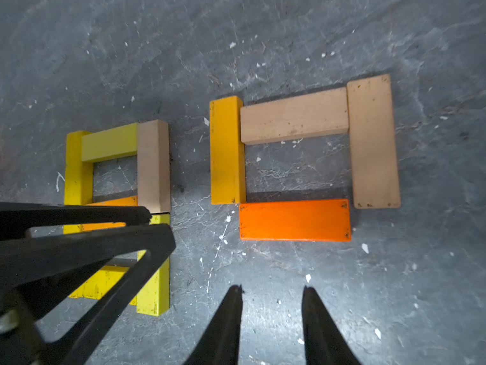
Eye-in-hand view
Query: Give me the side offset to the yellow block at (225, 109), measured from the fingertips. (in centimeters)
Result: About 4.7 cm left.
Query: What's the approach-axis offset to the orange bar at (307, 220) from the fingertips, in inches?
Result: 2.8 in or so.
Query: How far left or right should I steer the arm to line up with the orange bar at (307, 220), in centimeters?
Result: That's 2.5 cm right.
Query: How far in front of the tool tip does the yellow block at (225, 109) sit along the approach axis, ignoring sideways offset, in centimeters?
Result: Estimated 13.7 cm.
